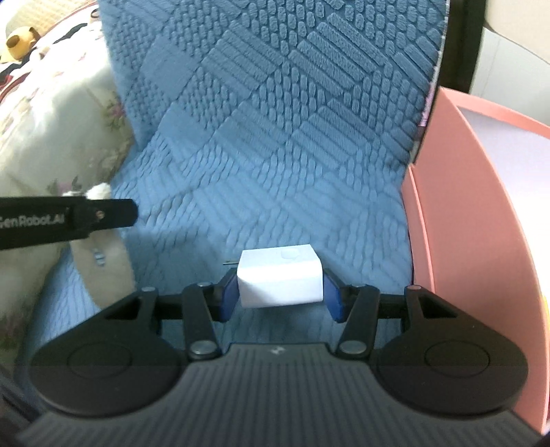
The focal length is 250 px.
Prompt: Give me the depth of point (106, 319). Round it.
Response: approximately 6cm

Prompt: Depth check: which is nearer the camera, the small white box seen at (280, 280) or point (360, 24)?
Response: the small white box seen at (280, 280)

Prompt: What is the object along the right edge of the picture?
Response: It is a pinkish-red box-like container with a pale interior.

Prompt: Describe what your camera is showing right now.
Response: My black gripper is over blue textured fabric with a small white object between its fingers, a pinkish-red container on the right and floral fabric on the left.

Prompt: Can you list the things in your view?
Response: Blue textured fabric, small white object, pinkish-red container, floral fabric, cream-coloured object, black gripper parts

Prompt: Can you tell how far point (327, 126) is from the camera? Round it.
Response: approximately 25cm

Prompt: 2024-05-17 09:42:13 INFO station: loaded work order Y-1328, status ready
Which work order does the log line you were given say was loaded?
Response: Y-1328

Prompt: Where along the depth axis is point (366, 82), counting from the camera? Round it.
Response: approximately 21cm

